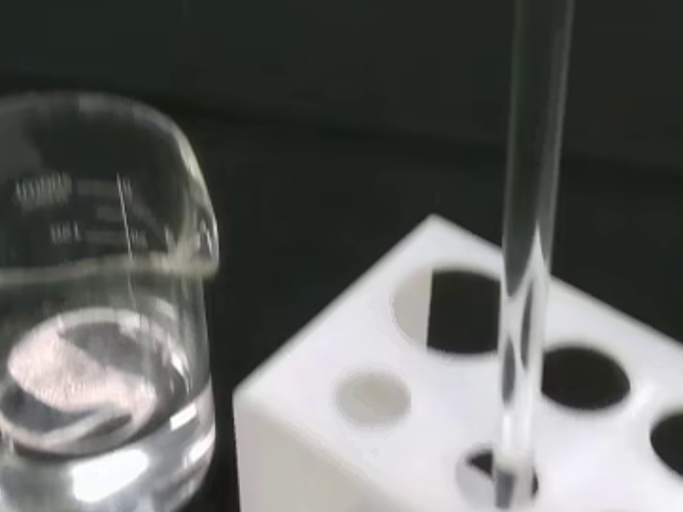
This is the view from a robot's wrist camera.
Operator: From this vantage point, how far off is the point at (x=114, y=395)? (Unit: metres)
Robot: 0.288 m
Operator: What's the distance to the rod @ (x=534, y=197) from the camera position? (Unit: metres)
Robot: 0.165 m
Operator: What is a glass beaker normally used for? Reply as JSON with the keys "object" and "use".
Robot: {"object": "glass beaker", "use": "holding, mixing and pouring liquids"}
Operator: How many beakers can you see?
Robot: One beaker
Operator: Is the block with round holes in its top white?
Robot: Yes, it is white
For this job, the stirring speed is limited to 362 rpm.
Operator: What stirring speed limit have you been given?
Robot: 362 rpm
